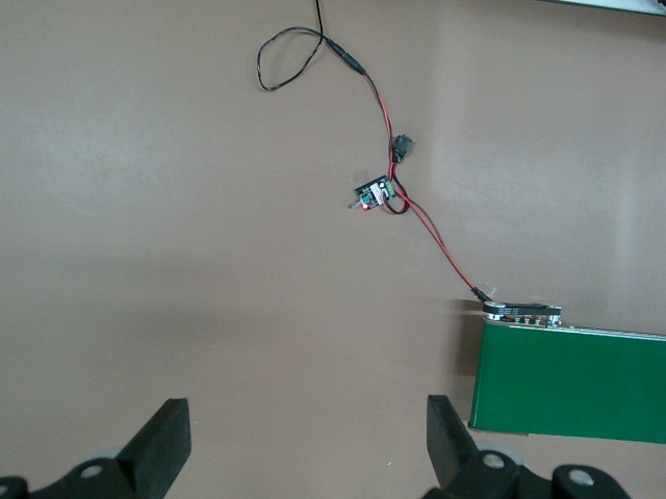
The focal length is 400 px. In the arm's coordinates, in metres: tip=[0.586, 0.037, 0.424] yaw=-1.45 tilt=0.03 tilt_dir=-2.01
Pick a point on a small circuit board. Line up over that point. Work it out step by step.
Small circuit board: pixel (373, 192)
Going straight down, the gripper lands at: (322, 266)
Offset right in the picture ≈ 0.073 m
Offset up in the picture ≈ 0.106 m
Picture right, in the arm's axes = (cos(yaw), sin(yaw)) = (cos(-1.45), sin(-1.45)) = (0.121, -0.993)
Picture up, in the arm's axes = (-sin(yaw), cos(yaw)) = (0.993, 0.121)
Move = offset right · picture right + offset up · picture up = 0.073 · (0.121, -0.993) + 0.106 · (0.993, 0.121) = (0.114, -0.060) m
Target = tip + move = (0.586, 0.037) + (0.114, -0.060) = (0.700, -0.023) m
Distance to move = √(0.114² + (-0.060)²) = 0.129 m
Lined up to begin with (within 0.02 m)? 0.129 ≥ 0.02, so no
